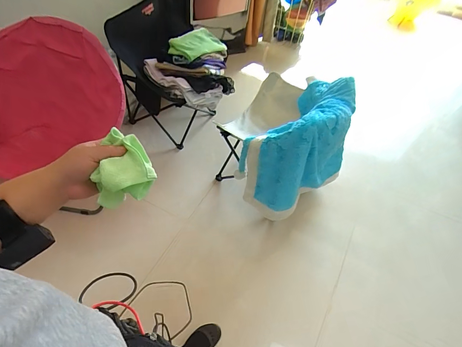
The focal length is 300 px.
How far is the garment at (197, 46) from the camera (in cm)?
167.1
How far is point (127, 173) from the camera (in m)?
0.418
